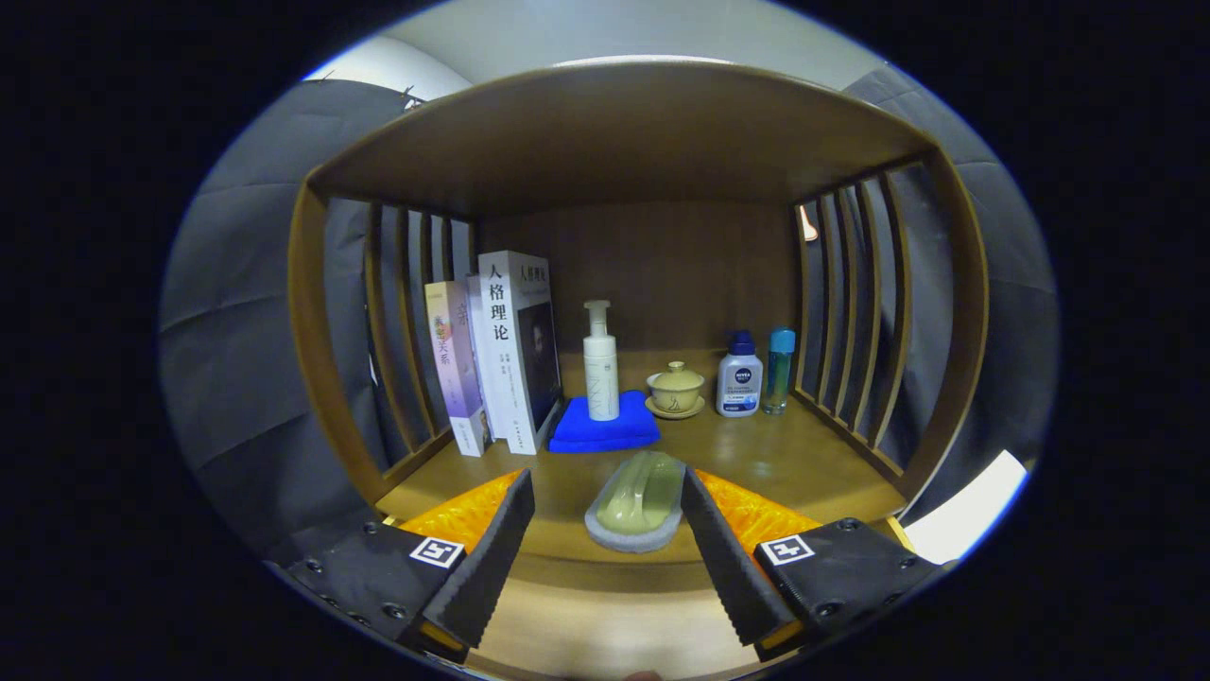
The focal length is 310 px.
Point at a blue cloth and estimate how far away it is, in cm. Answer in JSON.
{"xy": [631, 431], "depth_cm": 35.4}
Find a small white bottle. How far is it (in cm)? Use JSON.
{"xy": [598, 341], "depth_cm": 38.4}
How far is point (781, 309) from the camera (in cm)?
44.5
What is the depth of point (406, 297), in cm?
29.6
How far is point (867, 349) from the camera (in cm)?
25.4
